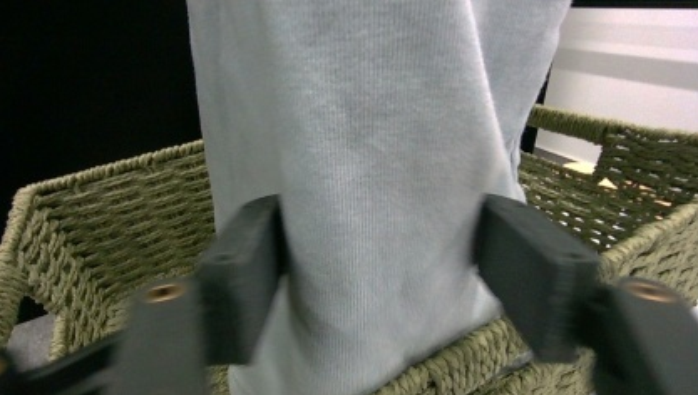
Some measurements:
From the camera's viewpoint, the closer of the basket at pixel (97, 225) and the spot at pixel (303, 35) is the spot at pixel (303, 35).
The spot at pixel (484, 179) appears at a camera distance of 9.0 centimetres.
From the spot at pixel (514, 340) to the basket at pixel (97, 225) it is 29.6 centimetres.
distance from the spot at pixel (56, 131) to the spot at pixel (41, 241) is roughly 52.3 centimetres
Along the camera's viewing axis, the spot at pixel (514, 340) is 10.9 centimetres out.
The camera sees the spot at pixel (56, 131) at a depth of 62.8 centimetres.
